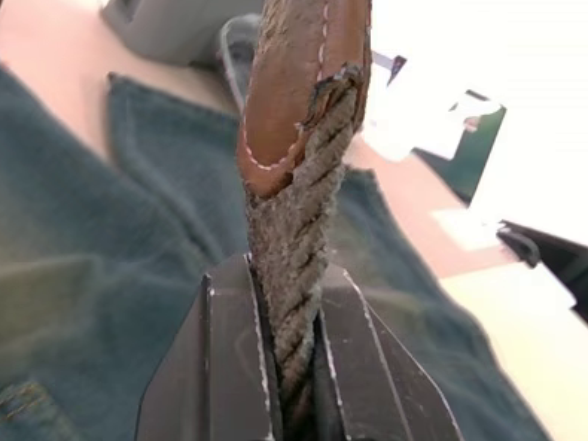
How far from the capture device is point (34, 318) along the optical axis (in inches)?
9.26

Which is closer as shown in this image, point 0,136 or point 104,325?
point 104,325

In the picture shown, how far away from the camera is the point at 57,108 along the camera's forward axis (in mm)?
376

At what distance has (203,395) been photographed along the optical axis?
0.061 meters

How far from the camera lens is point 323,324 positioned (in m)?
0.070

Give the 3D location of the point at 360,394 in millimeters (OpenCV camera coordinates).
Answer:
(7, 18, 63)

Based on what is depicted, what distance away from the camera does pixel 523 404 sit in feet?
1.424

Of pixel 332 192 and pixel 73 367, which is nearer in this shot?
pixel 332 192

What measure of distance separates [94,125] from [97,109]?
0.022 meters

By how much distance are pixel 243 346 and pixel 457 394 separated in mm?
360

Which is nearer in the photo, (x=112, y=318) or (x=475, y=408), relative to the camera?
(x=112, y=318)

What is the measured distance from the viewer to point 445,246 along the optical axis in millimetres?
627

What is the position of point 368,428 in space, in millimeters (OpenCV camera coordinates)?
(7, 21, 60)

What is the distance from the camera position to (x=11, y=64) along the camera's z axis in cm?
38.5

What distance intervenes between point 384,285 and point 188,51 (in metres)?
0.262

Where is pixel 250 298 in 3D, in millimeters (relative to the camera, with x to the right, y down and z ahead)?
(-5, 10, 73)

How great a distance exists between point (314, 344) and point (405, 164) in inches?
27.66

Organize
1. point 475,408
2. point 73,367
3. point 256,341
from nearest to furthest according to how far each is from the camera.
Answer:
point 256,341, point 73,367, point 475,408

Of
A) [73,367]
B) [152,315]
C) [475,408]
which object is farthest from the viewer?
[475,408]

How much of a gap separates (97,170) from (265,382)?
294 mm

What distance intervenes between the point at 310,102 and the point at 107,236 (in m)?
0.250

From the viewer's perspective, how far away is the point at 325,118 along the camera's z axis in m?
0.068

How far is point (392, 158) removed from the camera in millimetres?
729
